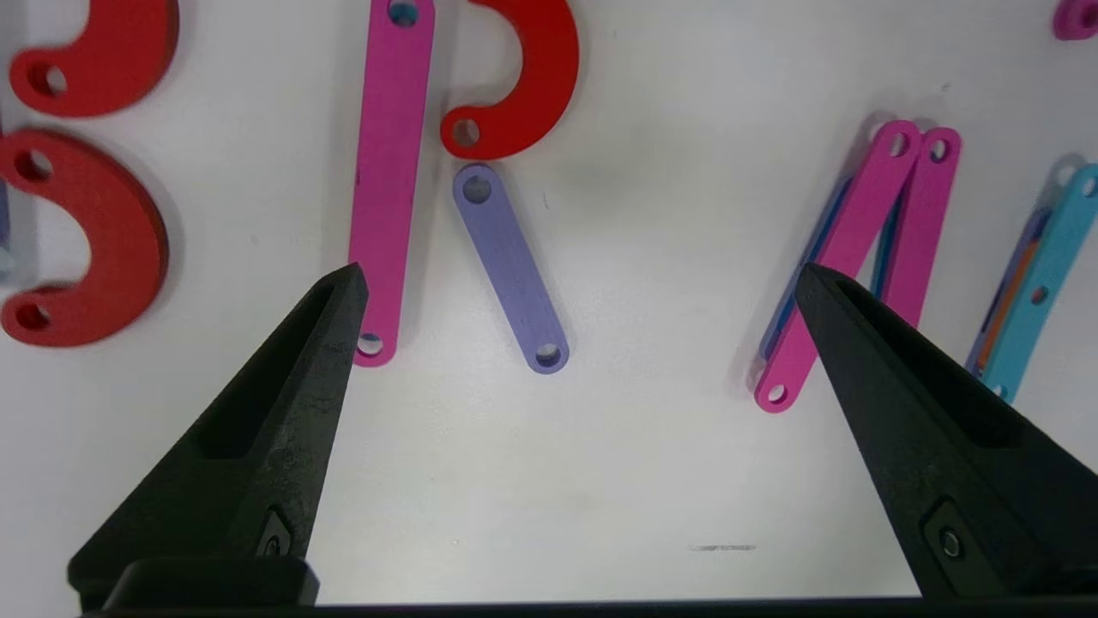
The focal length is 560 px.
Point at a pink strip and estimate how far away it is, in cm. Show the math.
Pixel: (398, 44)
Endpoints: (356, 179), (414, 184)
Size in pixels = sqrt((414 - 356)^2 + (184 - 179)^2) = 58 px
Actual size ≈ 1.9 cm
Depth = focal length * actual size / size in pixels = 560 * 1.9 / 58 = 18.3 cm
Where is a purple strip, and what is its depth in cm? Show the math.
Pixel: (482, 200)
Endpoints: (467, 166), (556, 370)
Size in pixels = sqrt((556 - 467)^2 + (370 - 166)^2) = 223 px
Actual size ≈ 8.7 cm
Depth = focal length * actual size / size in pixels = 560 * 8.7 / 223 = 21.8 cm
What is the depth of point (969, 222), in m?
0.245
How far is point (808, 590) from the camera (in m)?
0.300
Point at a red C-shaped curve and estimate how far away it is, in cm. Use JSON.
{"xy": [516, 121], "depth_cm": 19.2}
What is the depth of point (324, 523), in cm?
23.5
